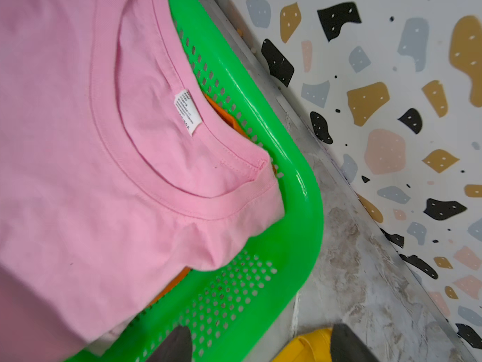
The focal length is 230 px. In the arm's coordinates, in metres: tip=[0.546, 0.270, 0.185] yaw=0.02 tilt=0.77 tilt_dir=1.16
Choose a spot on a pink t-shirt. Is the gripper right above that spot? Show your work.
Pink t-shirt: pixel (83, 198)
Where the gripper would land: (212, 296)
Error right in the picture ~ -0.101 m
Error up in the picture ~ 0.070 m
Picture right, in the arm's axes = (cos(yaw), sin(yaw)) = (cos(0.02), sin(0.02)) = (1.000, 0.020)
Picture up, in the arm's axes = (-sin(yaw), cos(yaw)) = (-0.020, 1.000)
Move = error right * picture right + error up * picture up = -0.101 * (1.000, 0.020) + 0.070 * (-0.020, 1.000) = (-0.102, 0.068) m
Goal = tip + move = (0.546, 0.270) + (-0.102, 0.068) = (0.444, 0.338) m
Length of the move = sqrt((-0.102)**2 + 0.068**2) = 0.123 m
Lined up (within 0.02 m)? 0.123 >= 0.02, so no
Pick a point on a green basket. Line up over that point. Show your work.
Green basket: pixel (229, 302)
Where the gripper would land: (212, 296)
Error right in the picture ~ 0.011 m
Error up in the picture ~ -0.002 m
Picture right, in the arm's axes = (cos(yaw), sin(yaw)) = (cos(0.02), sin(0.02)) = (1.000, 0.020)
Picture up, in the arm's axes = (-sin(yaw), cos(yaw)) = (-0.020, 1.000)
Move = error right * picture right + error up * picture up = 0.011 * (1.000, 0.020) + (-0.002) * (-0.020, 1.000) = (0.011, -0.002) m
Goal = tip + move = (0.546, 0.270) + (0.011, -0.002) = (0.557, 0.268) m
Length of the move = sqrt(0.011**2 + (-0.002)**2) = 0.011 m
Lined up already (within 0.02 m)? 0.011 < 0.02, so yes
